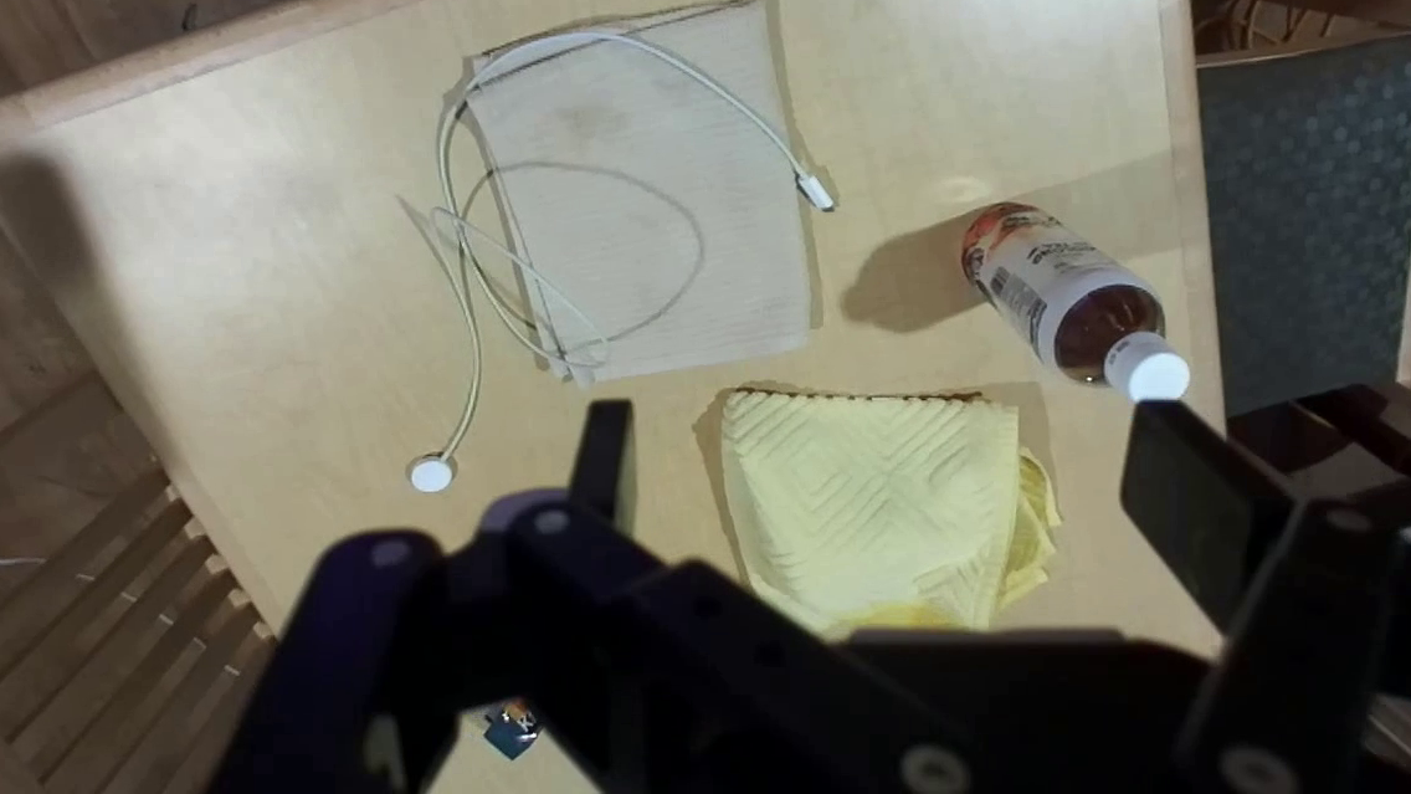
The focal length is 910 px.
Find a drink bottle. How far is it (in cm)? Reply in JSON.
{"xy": [1052, 285], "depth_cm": 48.8}
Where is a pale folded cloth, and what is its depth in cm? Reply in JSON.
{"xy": [711, 310], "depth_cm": 60.9}
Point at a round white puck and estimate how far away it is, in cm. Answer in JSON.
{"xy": [431, 472], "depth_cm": 65.7}
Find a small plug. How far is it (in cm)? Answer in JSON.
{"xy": [816, 191], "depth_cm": 58.1}
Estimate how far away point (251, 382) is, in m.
0.63
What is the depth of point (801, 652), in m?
0.09
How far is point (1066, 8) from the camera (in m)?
0.55
